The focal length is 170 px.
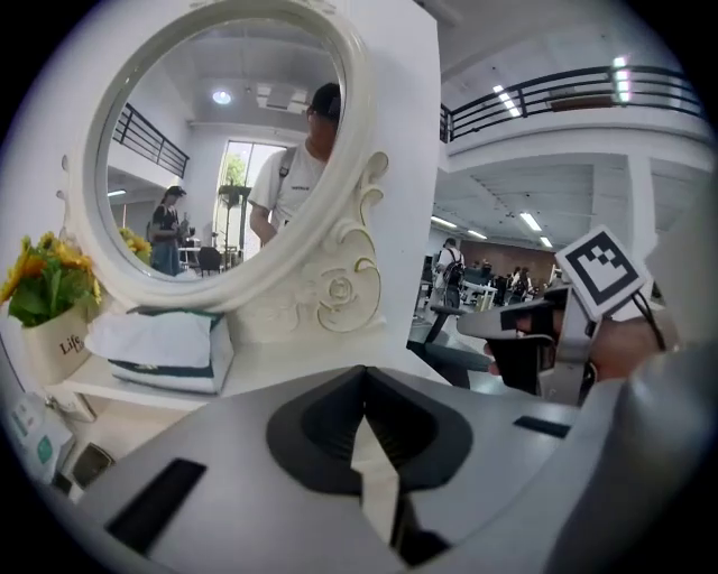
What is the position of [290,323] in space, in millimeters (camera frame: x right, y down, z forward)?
(-112, 60, 252)

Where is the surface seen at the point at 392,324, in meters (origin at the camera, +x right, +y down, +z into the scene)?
(0.073, 0.093, 0.393)

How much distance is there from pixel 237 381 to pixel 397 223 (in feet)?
1.23

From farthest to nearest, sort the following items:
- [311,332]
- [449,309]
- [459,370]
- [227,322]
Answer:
[449,309] → [459,370] → [311,332] → [227,322]

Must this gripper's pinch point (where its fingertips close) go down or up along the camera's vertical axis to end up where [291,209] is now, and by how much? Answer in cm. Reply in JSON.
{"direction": "up", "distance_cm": 16.1}

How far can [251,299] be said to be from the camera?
213mm

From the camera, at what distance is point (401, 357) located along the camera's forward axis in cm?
27.2

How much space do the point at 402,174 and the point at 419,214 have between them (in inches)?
3.77

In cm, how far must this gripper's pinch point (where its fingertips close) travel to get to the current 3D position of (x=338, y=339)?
19.4

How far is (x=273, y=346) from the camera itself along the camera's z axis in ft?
0.80

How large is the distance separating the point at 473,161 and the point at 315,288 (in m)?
2.79

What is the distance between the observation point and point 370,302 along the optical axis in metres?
0.30

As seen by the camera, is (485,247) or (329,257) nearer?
(329,257)

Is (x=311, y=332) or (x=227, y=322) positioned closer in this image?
(x=227, y=322)

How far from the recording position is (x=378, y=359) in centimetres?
26.1

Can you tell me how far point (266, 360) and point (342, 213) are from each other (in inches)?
9.54

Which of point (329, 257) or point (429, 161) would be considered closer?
point (329, 257)

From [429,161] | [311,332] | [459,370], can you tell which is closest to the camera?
[311,332]

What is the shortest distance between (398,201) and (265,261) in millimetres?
272

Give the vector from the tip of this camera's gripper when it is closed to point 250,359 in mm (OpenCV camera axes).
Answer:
(-166, 52, 96)

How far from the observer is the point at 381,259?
1.104ft

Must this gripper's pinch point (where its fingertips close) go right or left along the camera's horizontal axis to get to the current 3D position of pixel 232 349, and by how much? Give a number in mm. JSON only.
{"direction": "left", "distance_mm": 192}

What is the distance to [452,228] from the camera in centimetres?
445.6

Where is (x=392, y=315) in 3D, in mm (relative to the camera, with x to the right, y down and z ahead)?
(72, 70, 386)

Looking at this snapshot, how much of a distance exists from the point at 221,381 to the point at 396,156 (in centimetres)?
45.7

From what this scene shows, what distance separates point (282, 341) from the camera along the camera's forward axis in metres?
0.25

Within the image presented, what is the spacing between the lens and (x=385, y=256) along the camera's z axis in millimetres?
339
